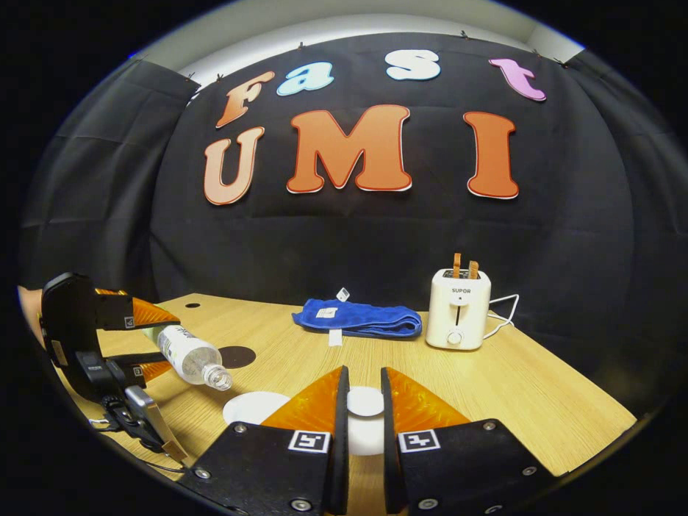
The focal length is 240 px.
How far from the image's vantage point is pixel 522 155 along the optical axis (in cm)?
41.9

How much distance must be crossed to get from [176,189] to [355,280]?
88.4cm

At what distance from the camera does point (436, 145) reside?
502 mm

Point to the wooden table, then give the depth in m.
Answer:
[535, 392], 0.191 m

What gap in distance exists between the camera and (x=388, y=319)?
501mm

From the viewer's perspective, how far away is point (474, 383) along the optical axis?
0.260m

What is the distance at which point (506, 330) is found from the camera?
1.372ft

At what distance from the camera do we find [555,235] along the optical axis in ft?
1.370

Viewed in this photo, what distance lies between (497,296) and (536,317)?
146 millimetres

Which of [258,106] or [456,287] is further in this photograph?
[258,106]

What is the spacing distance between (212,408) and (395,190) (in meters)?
0.624

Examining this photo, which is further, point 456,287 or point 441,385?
point 456,287

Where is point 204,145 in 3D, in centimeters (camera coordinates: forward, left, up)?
(73.7, 58.4, 52.9)

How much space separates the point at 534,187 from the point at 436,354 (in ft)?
1.691

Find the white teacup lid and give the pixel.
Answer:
(364, 402)

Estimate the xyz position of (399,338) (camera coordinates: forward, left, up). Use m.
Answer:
(0.459, -0.115, -0.193)

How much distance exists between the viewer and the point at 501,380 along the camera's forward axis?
0.815ft

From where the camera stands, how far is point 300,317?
22.06 inches

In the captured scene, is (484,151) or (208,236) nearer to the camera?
(484,151)
